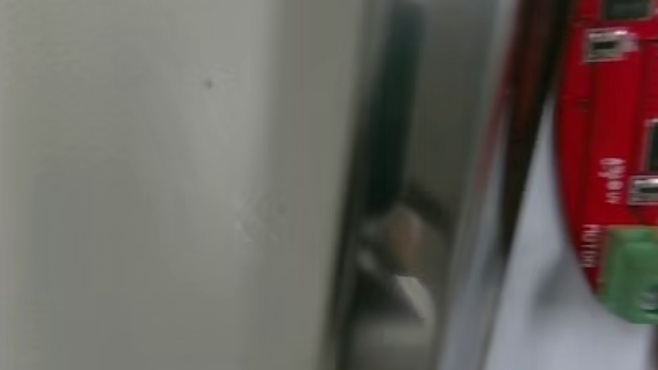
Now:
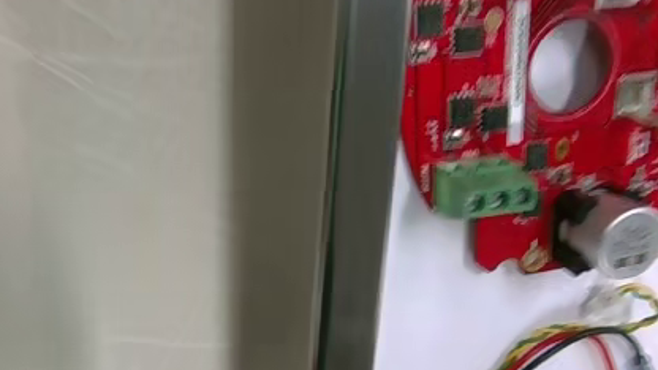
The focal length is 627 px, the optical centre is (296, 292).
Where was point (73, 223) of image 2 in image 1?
out of view
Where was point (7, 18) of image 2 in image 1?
out of view
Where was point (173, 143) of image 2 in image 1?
out of view
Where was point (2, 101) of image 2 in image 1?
out of view
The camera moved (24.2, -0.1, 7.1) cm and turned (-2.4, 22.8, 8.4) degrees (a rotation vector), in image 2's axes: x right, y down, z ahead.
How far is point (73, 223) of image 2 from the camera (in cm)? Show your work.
Same point in image 1: out of view, so can't triangulate
Estimated depth ≈ 11.1 cm
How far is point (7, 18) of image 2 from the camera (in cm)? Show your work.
Same point in image 1: out of view, so can't triangulate
Estimated depth ≈ 9.5 cm
